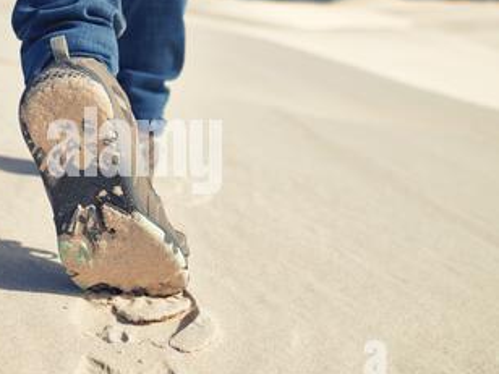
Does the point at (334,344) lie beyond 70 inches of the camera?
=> no
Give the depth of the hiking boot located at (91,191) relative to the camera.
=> Estimated at 114.8 centimeters.
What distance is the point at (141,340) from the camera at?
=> It's 112.4 centimeters away.
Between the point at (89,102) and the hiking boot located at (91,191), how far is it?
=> That's roughly 9.4 centimeters.
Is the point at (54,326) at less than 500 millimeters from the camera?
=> no
